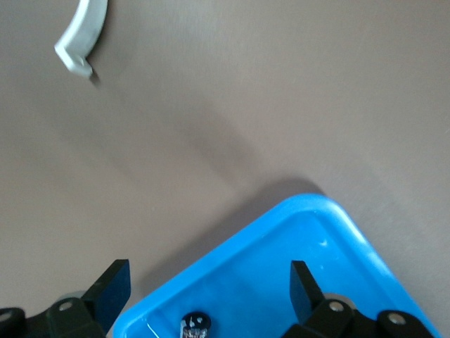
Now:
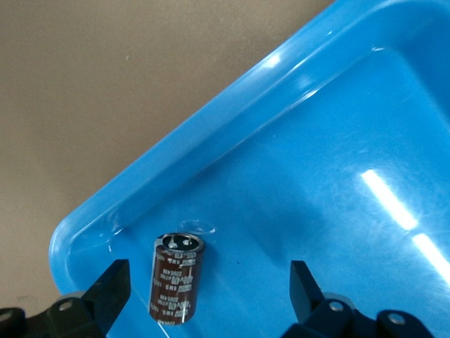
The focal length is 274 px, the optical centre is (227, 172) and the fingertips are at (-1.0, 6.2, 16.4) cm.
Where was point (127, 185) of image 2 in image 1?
[162, 295]
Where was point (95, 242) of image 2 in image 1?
[140, 324]
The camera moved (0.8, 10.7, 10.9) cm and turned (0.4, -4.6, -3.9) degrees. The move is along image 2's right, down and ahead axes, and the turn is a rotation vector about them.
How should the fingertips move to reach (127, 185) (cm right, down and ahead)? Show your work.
In image 1: (162, 295)
Lens distortion: small
Without the rotation = (162, 295) rotated by (-0.4, 4.6, 3.9) degrees = (177, 291)
Shift in y = 291 - 185 = 106 px
Pixels from centre = 291 - 172 = 119 px
Depth = (focal length × move down - pixels from centre × move ahead) / shift = (274 × 10.7 - 119 × 10.9) / 106 = (2931.8 - 1297.1) / 106 = 1634.7 / 106 = 15.4 cm
Right of the camera = (x - centre x) × depth / focal length = (127 - 227) × 15.4 / 274 = -5.6 cm
Down from the camera = (y - centre y) × depth / focal length = (185 - 172) × 15.4 / 274 = 0.7 cm
Offset = (right, down, depth) - fingertips = (-5.6, 0.7, 15.4) - (-1.0, 6.2, 16.4) = (-4.6, -5.5, -1.0) cm
Between the fingers? no
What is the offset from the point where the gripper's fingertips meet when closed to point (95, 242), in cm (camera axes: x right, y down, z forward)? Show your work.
In image 1: (140, 324)
Lens distortion: small
Without the rotation = (140, 324) rotated by (-0.4, 4.6, 3.9) degrees = (153, 318)
Shift in y = 318 - 242 = 76 px
Pixels from centre = 318 - 172 = 146 px
Depth = (focal length × move down - pixels from centre × move ahead) / shift = (274 × 10.7 - 146 × 10.9) / 76 = (2931.8 - 1591.4) / 76 = 1340.4 / 76 = 17.6 cm
Right of the camera = (x - centre x) × depth / focal length = (95 - 227) × 17.6 / 274 = -8.5 cm
Down from the camera = (y - centre y) × depth / focal length = (242 - 172) × 17.6 / 274 = 4.5 cm
Offset = (right, down, depth) - fingertips = (-8.5, 4.5, 17.6) - (-1.0, 6.2, 16.4) = (-7.5, -1.7, 1.2) cm
Between the fingers? no
